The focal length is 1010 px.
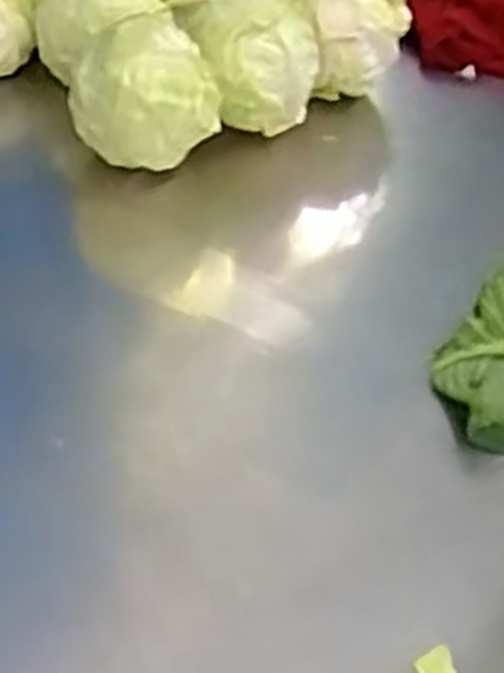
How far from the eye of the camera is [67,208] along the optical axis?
2.751 feet

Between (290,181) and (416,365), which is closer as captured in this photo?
(416,365)

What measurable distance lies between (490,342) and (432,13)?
466 mm

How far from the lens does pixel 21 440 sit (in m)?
0.662

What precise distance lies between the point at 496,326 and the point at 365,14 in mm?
347

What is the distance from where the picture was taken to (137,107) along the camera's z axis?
2.471 ft

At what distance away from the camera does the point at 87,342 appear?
747 millimetres

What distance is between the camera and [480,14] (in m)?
1.017

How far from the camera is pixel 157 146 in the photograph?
76.8 cm

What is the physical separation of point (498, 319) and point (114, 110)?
32.2 cm

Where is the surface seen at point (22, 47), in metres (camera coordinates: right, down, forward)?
(-0.205, -0.259, 0.890)

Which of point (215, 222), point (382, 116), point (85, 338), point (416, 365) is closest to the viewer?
point (416, 365)

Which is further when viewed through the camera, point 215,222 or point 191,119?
point 215,222

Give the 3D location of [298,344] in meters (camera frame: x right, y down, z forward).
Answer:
(0.031, 0.005, 0.687)

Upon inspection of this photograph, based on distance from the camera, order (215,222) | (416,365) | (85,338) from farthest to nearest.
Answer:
1. (215,222)
2. (85,338)
3. (416,365)

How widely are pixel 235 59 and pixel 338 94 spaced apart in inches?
5.88

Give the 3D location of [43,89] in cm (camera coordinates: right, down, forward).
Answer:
(-19.5, -23.0, 92.9)

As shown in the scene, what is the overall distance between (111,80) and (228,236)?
0.179m

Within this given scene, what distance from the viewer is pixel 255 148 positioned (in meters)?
0.864

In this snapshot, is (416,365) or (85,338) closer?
(416,365)

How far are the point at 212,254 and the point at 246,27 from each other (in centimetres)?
19.3

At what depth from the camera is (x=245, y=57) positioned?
0.795 meters

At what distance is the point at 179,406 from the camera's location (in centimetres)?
65.6
